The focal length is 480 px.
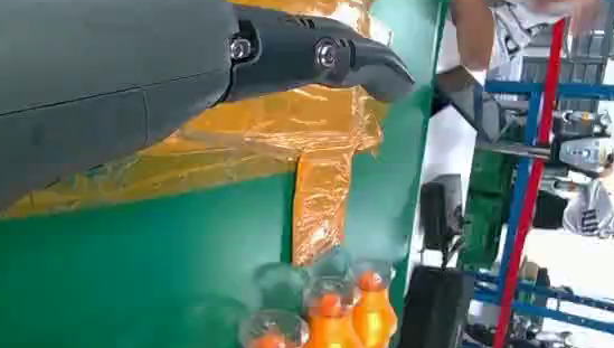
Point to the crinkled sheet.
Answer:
[305, 120]

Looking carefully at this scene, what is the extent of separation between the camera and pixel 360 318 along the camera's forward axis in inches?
24.03

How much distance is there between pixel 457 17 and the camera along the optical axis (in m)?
1.034

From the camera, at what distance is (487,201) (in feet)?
10.525

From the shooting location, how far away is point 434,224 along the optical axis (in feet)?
3.290

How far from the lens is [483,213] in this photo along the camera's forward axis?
125.99 inches
